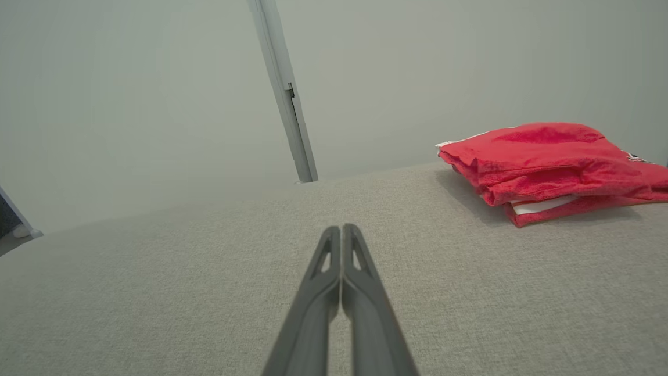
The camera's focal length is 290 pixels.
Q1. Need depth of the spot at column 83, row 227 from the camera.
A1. 531 mm.

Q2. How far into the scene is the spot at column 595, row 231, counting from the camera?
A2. 248 mm.

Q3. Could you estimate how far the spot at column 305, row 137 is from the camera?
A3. 775 mm.

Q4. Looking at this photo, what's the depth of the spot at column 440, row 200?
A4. 340 mm.

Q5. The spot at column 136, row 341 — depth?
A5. 230 mm.

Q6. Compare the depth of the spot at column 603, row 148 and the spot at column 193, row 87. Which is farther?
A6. The spot at column 193, row 87.

